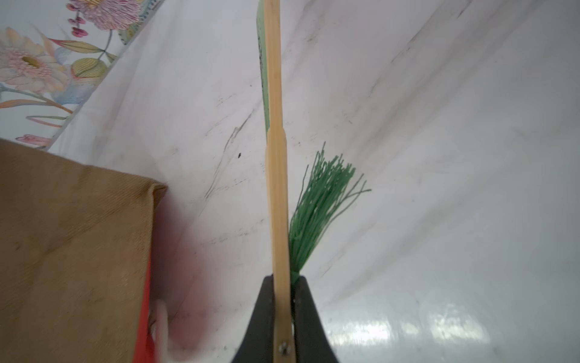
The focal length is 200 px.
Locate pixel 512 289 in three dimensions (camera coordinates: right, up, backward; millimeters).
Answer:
(150, -71, -133)

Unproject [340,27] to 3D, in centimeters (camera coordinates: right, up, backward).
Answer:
(4.9, 11.9, -17.5)

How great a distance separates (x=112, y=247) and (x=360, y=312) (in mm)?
259

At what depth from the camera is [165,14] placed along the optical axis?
0.278 metres

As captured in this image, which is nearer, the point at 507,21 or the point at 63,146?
the point at 507,21

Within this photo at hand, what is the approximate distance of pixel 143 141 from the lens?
309 mm

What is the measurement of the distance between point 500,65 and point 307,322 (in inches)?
7.39

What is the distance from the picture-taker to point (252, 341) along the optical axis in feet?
0.200

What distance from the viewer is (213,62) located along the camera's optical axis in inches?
9.50

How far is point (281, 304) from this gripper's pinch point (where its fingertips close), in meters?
0.016

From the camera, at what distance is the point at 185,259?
276mm

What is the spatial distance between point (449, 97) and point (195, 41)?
274mm

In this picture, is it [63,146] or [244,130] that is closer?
[244,130]

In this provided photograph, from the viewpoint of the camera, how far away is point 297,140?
0.197 m

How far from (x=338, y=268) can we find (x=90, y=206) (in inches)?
10.72

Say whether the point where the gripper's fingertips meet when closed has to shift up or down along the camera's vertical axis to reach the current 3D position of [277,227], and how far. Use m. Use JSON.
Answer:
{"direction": "up", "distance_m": 0.032}

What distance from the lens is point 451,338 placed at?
14.8cm

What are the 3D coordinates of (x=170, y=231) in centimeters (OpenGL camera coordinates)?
(-16.1, -7.5, -28.8)

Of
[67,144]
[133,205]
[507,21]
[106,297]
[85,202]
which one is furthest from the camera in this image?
[67,144]

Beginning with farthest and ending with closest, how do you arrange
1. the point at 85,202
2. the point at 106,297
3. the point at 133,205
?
the point at 133,205, the point at 85,202, the point at 106,297

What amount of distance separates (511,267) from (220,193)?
0.253m

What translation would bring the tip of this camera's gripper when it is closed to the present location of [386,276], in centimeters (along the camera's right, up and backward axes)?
(8.5, -2.8, -7.2)

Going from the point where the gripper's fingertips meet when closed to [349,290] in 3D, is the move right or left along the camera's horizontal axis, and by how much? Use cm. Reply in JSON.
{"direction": "right", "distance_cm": 5.8}

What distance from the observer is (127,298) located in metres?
0.202

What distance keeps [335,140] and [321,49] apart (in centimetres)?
7.8

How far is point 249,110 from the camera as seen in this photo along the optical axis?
221 millimetres

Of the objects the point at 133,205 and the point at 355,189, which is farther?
the point at 133,205
